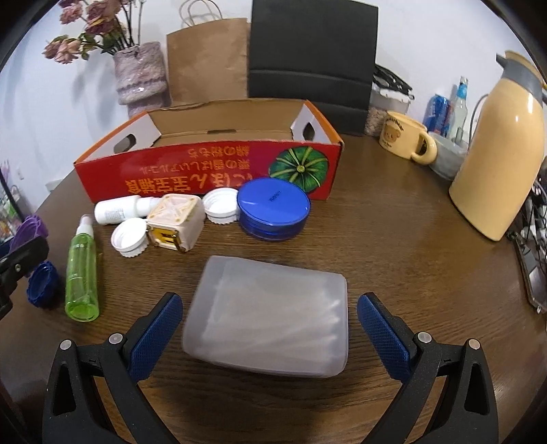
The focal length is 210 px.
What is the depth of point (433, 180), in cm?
29.6
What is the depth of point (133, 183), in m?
0.201
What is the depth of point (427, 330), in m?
0.122
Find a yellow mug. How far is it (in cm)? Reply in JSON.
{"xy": [407, 140], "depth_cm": 32.0}
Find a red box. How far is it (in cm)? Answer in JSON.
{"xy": [205, 171], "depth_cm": 19.7}
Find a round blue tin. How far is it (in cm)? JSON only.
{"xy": [274, 208], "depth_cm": 17.2}
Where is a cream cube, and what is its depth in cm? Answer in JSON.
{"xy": [174, 222], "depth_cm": 15.4}
